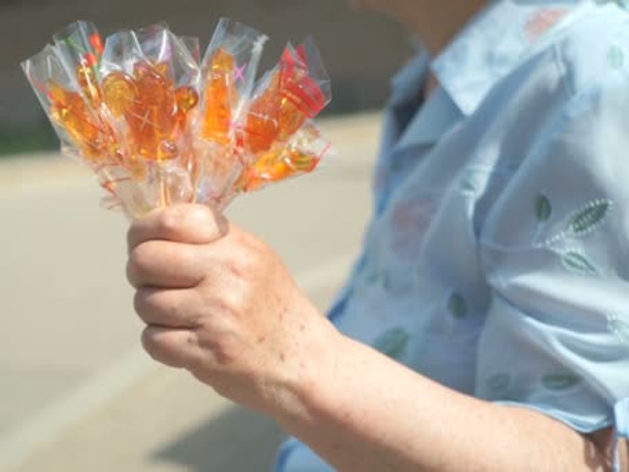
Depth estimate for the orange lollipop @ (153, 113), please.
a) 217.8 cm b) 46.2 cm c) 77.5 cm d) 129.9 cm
c
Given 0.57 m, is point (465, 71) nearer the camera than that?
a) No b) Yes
a
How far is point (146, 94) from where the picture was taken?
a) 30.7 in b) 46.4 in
a
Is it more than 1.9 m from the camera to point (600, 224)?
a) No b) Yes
a
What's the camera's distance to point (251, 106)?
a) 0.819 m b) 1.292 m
a
